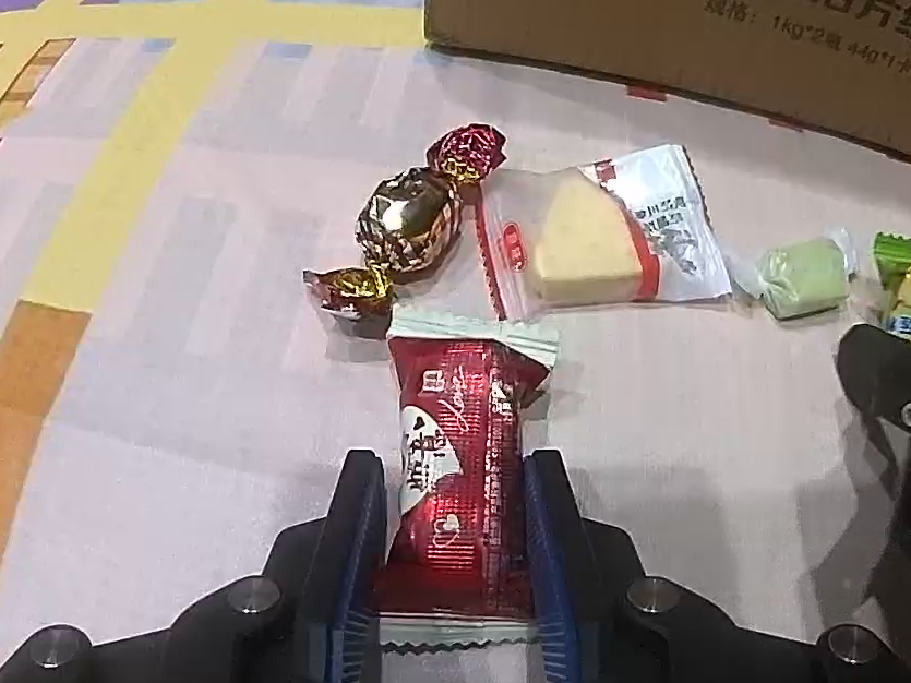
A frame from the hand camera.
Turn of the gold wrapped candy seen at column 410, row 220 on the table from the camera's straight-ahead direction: 27 degrees
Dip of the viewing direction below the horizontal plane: 59 degrees
